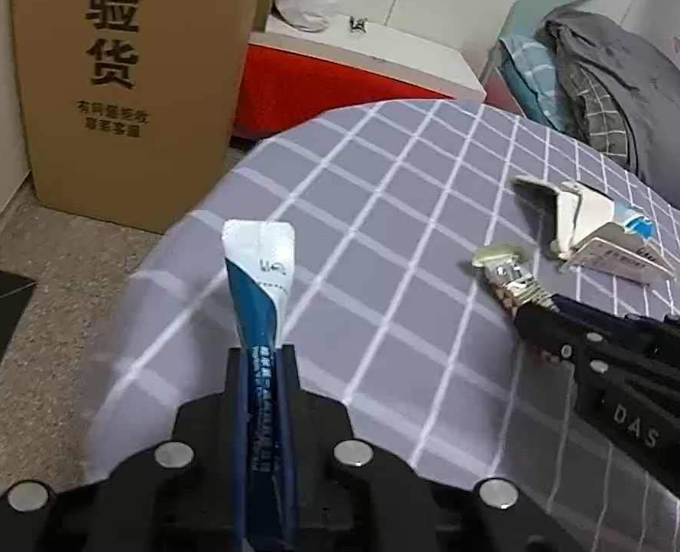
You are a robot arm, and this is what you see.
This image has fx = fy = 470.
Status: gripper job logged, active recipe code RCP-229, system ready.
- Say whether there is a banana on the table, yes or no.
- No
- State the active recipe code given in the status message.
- RCP-229
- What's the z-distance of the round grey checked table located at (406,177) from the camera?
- 10.5in.
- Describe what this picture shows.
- A black gripper holds a blue and white sachet over a table with a grey checked cloth, while a second gripper marked DAS holds another small packet near a torn carton, with a cardboard box and piled fabric in the background.
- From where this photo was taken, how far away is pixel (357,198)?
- 9.5in.
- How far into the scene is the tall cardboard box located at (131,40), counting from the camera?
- 27.0in.
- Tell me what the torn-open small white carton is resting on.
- The checked tablecloth
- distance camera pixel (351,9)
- 51.3in.
